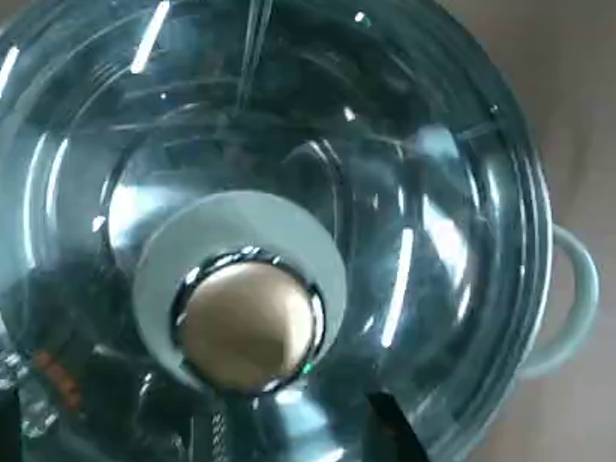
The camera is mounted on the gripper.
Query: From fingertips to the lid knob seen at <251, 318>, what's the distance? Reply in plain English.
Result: The distance from the fingertips to the lid knob seen at <251, 318> is 0.027 metres.
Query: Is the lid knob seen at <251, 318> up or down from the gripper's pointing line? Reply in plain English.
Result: In the end effector's frame, pointing straight at the lid knob seen at <251, 318> requires the gripper to move up.
